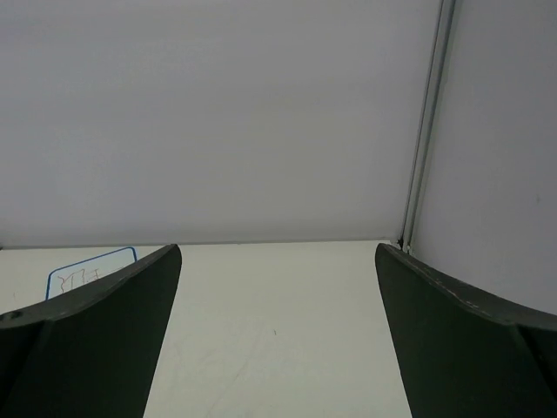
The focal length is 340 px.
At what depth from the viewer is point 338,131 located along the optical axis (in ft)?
2.557

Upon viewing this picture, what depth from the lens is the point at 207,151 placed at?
0.821 metres

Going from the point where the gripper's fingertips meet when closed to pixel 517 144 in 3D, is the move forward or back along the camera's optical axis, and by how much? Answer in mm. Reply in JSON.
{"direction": "forward", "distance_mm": 320}

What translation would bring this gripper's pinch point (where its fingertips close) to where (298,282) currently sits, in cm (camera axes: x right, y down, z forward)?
(4.7, 14.3, 64.2)

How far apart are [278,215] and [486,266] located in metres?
0.498

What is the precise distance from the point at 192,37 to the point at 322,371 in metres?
0.699

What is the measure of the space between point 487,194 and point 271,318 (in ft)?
1.518

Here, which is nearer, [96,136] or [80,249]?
[96,136]

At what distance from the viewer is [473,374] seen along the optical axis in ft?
0.250

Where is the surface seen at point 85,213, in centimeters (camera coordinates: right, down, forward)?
(-53.6, 0.0, 93.2)

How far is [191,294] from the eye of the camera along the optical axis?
0.780 meters

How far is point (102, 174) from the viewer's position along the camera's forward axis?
86.5 cm

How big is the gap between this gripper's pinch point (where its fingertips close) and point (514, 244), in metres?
0.470

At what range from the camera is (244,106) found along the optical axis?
762 millimetres

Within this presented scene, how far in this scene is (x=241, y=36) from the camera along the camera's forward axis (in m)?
0.690

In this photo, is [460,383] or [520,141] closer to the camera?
[460,383]

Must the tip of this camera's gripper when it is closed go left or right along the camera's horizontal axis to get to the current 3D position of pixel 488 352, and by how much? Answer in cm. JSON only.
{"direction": "right", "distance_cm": 4.5}

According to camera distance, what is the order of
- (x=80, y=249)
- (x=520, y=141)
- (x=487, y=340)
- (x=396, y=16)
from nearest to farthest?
1. (x=487, y=340)
2. (x=520, y=141)
3. (x=396, y=16)
4. (x=80, y=249)

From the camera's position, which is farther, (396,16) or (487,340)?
(396,16)

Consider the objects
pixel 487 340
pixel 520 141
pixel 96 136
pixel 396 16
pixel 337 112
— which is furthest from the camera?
pixel 96 136

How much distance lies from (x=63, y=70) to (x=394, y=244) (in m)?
0.902

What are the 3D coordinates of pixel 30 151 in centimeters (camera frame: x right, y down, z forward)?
(-62.2, -15.7, 84.1)

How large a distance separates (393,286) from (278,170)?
721 millimetres

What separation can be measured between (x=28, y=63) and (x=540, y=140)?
962 millimetres

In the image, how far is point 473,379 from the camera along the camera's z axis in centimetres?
7.6

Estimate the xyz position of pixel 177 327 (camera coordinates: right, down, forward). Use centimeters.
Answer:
(-21.0, 23.6, 70.1)

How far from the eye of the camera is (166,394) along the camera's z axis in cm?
58.0
